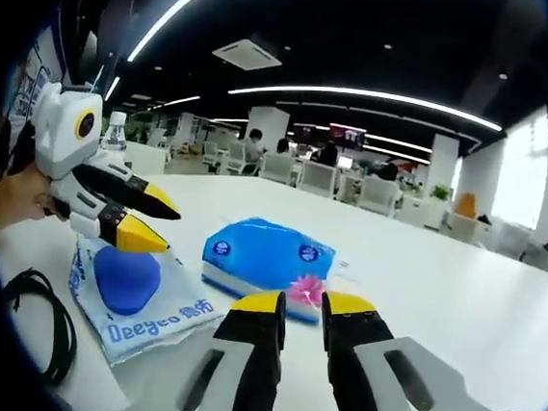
Estimate the camera's range to point column 415, row 58.
176.9 cm
what's the real distance point column 456, row 165 to point column 418, row 288
479.5 cm
Point column 232, row 235 — depth?
21.0 cm
Point column 328, row 241 is how far from point column 157, row 132?
298.7 cm
